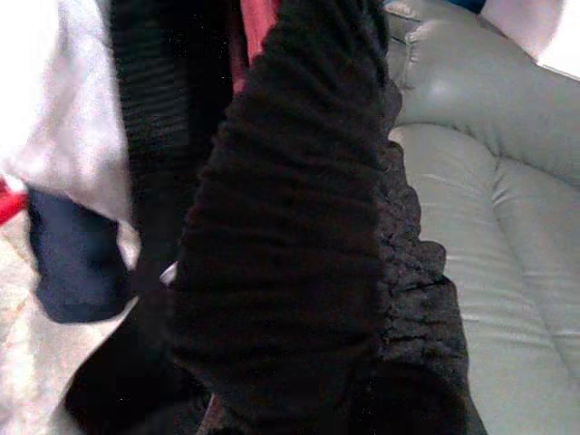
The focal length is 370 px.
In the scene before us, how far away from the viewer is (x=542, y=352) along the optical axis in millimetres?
472

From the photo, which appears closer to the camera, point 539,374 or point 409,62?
point 539,374

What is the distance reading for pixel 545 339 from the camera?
1.574ft

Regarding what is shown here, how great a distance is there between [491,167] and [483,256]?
0.28 metres

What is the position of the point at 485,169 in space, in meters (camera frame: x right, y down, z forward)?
(0.403, -0.092, 0.757)

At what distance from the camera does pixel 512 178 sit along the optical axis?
0.77m

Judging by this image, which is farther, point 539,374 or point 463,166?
point 463,166

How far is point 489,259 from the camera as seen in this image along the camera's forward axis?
1.889 feet

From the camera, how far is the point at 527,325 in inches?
19.11

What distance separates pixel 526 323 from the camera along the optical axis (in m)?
0.49

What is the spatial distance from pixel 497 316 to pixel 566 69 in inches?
25.07

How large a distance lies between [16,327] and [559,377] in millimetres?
961

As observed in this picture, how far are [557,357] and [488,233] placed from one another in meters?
0.21

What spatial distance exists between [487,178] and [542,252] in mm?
183

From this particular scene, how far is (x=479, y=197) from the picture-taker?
69.5 centimetres

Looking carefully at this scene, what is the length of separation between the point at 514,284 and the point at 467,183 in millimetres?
231

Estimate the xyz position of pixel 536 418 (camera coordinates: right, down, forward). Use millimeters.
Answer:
(291, 241, 433)

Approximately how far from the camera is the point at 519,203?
0.72 metres

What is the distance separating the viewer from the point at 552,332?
51.3 centimetres

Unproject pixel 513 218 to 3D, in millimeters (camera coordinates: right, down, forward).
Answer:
(423, 10, 694)
